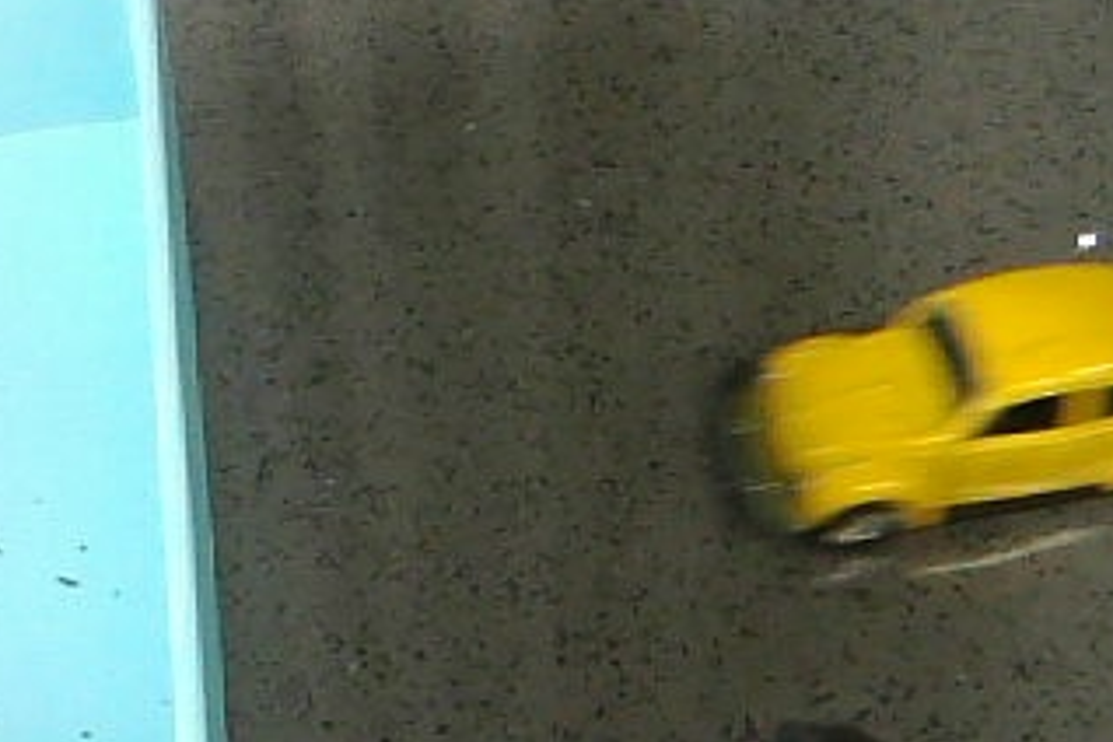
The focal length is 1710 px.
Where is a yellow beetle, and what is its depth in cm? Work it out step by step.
Position in the image: (1055, 376)
Endpoints: (981, 279), (1020, 496)
Span in the image = sqrt((1020 - 981)^2 + (496 - 279)^2) = 220 px
Actual span ≈ 4.7 cm
Distance = focal length * actual span / span in the image = 1710 * 4.7 / 220 = 36.5 cm
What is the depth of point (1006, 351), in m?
0.350
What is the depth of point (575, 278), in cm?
44.3
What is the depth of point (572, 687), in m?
0.367
